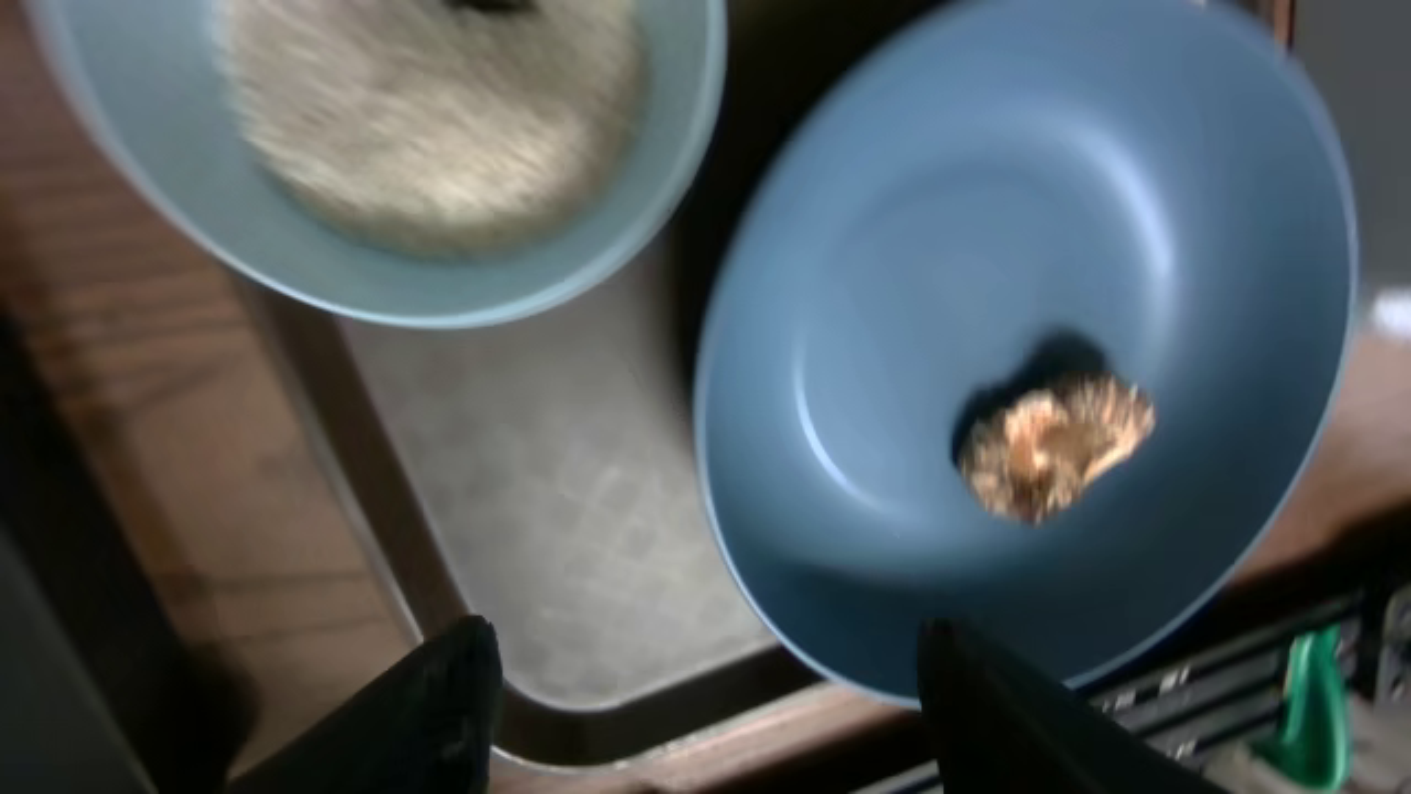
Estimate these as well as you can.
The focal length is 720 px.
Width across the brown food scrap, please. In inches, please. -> ~1.5 inches.
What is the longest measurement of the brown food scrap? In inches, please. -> ~2.4 inches.
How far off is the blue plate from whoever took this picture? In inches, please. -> ~9.0 inches.
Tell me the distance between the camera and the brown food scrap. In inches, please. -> ~9.1 inches.
